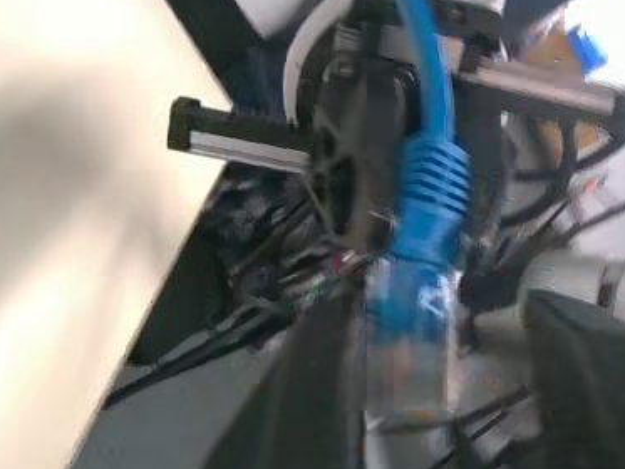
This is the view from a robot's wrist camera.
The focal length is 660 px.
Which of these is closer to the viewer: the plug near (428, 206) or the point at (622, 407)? The point at (622, 407).
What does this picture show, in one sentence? A blue cable with a clear plastic connector hangs in front of a cluttered area of dark cables and equipment, beside a pale flat surface.
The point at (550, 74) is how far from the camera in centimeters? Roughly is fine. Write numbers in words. Seventeen centimetres.
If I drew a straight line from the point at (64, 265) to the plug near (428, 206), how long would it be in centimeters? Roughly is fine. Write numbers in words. Twenty-seven centimetres.
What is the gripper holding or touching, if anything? The connector end of a cable
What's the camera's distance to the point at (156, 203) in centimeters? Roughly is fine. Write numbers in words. Forty-five centimetres.
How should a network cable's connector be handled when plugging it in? Grip it by the plug body, line it up with the port, and push gently until it clicks.
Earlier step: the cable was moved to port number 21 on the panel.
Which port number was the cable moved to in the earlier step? Port 21
